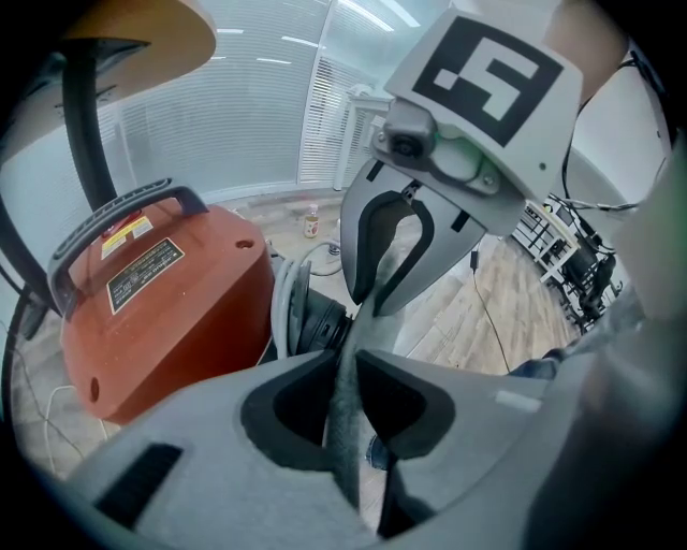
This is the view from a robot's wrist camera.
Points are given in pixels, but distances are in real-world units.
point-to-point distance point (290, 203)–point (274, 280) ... 1.058 m
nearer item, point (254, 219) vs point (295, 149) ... point (254, 219)
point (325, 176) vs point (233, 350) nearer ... point (233, 350)
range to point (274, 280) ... 0.118 m
